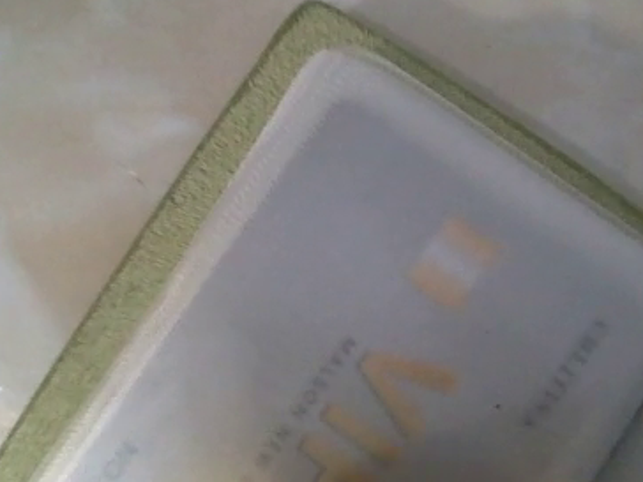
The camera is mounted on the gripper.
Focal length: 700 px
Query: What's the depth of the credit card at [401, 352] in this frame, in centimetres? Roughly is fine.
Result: 9 centimetres
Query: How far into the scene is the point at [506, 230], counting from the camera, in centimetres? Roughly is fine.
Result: 10 centimetres
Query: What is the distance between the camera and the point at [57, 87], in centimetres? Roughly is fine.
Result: 11 centimetres
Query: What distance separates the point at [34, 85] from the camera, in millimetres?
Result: 113 millimetres
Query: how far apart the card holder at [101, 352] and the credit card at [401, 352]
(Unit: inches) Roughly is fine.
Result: 2 inches
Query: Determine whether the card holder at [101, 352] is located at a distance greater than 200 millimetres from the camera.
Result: no
